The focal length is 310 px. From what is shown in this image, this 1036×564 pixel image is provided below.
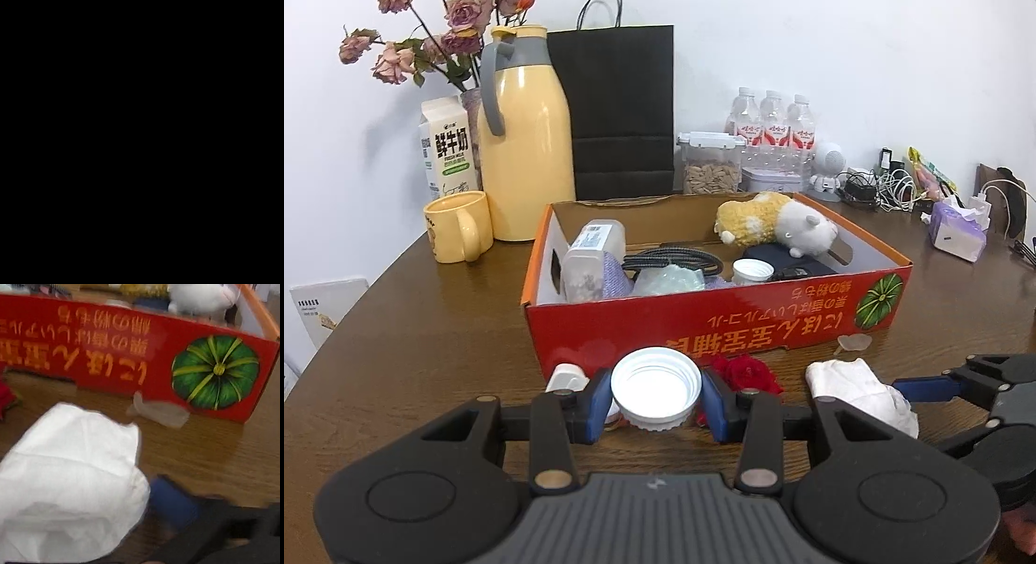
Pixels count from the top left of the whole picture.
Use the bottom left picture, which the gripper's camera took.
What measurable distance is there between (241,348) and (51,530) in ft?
0.488

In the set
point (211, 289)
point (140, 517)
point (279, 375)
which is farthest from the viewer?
point (279, 375)

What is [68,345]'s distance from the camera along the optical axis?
0.640 ft

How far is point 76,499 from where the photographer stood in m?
0.124

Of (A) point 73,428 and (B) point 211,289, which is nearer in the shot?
(A) point 73,428

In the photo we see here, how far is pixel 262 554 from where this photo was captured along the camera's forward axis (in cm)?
6.4

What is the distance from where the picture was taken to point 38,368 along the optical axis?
0.696 ft

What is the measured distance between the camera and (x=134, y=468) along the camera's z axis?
148 millimetres

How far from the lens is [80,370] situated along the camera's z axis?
0.209 m

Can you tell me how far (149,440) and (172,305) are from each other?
0.147 metres

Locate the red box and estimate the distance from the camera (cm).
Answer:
[106, 356], 19.9 cm

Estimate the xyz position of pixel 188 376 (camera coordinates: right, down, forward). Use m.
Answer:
(0.033, -0.031, 0.201)

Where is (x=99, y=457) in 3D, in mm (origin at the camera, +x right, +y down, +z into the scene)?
(-19, 16, 144)

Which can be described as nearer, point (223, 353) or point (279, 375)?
point (223, 353)

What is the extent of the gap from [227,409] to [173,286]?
128mm

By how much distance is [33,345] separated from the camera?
0.650 feet

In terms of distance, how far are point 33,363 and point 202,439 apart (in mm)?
130

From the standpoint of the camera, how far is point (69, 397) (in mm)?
212
